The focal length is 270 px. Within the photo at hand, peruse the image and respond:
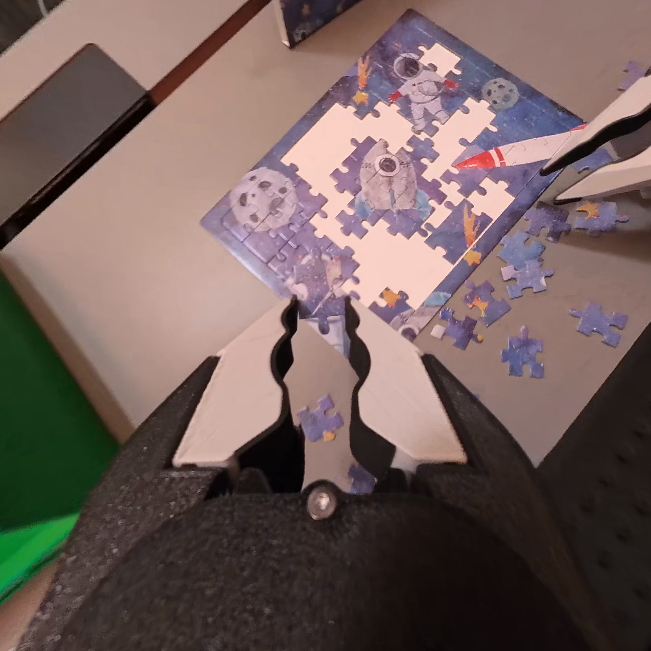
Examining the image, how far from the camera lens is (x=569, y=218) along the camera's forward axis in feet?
0.775

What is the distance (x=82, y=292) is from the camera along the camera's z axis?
0.823 feet

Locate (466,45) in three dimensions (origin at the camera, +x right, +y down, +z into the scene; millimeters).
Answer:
(136, -269, 263)

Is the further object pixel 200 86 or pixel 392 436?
pixel 200 86

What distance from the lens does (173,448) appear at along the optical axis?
0.212 feet

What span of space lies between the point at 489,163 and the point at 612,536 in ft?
0.974

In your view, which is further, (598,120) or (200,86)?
(200,86)

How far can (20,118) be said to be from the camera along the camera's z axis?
0.919 ft

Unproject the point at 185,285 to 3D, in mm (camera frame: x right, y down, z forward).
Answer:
(-126, -36, 247)

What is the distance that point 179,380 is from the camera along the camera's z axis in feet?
0.771

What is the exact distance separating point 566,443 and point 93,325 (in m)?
0.403

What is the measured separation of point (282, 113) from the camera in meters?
0.265

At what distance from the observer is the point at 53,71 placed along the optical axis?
11.26 inches

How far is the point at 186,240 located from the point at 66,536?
230 millimetres

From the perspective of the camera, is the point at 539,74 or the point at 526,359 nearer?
the point at 526,359

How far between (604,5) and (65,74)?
21.23 inches

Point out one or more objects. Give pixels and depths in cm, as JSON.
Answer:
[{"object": "puzzle box", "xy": [310, 21], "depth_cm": 26.5}, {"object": "space-themed jigsaw puzzle", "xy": [383, 183], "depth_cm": 24.9}]

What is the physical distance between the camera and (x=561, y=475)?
0.197 meters
